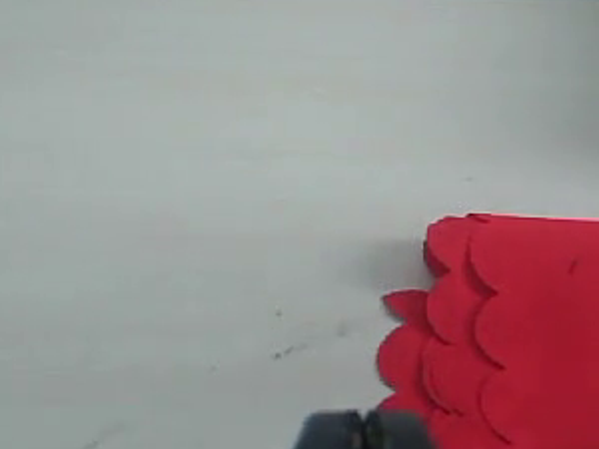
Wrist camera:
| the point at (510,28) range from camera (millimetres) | 595 |
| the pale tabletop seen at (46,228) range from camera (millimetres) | 432 |
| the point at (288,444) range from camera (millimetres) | 334 |
